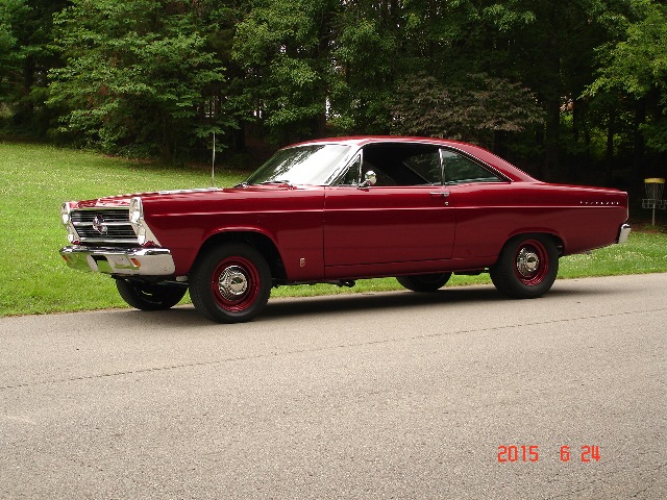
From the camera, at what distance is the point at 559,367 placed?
644cm

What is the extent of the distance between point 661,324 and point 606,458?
4.46 meters

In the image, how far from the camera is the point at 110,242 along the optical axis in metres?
8.20

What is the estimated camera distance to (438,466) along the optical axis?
13.9 feet

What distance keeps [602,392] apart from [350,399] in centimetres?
171

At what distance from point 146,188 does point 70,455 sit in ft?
72.7

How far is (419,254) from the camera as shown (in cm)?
934

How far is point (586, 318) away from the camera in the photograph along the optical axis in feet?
28.9

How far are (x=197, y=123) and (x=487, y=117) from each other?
14.8m

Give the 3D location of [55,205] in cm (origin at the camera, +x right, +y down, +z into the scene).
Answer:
(-646, -103, 1994)

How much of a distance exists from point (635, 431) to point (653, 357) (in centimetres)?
216

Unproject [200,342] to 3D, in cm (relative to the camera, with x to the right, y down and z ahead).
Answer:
(-114, 79, 733)

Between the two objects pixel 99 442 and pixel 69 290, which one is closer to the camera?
pixel 99 442

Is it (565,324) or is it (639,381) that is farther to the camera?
(565,324)

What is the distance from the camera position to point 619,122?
41031 mm

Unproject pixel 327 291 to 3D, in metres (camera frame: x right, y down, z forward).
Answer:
(-0.07, 0.53, 11.05)

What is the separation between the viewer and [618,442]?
15.3 feet

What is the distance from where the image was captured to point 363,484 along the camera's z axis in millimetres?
3961

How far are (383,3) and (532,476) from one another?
1248 inches

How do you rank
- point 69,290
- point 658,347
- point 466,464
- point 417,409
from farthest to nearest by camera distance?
point 69,290 → point 658,347 → point 417,409 → point 466,464

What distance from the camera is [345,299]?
10.4 meters

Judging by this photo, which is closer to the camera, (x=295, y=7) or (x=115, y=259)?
(x=115, y=259)

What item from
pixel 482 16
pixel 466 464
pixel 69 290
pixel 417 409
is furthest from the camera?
pixel 482 16
